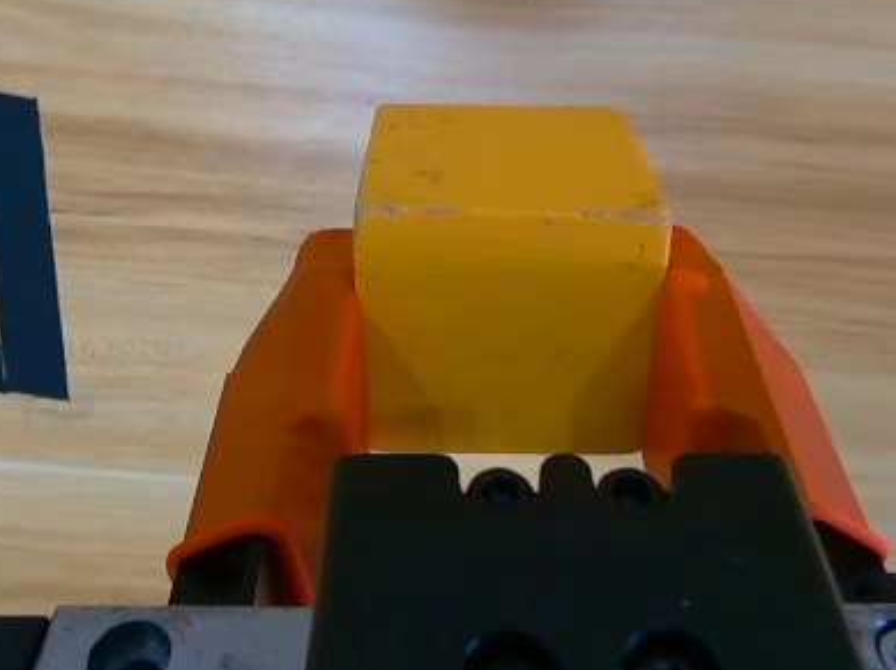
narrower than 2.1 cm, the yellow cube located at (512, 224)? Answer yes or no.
No.
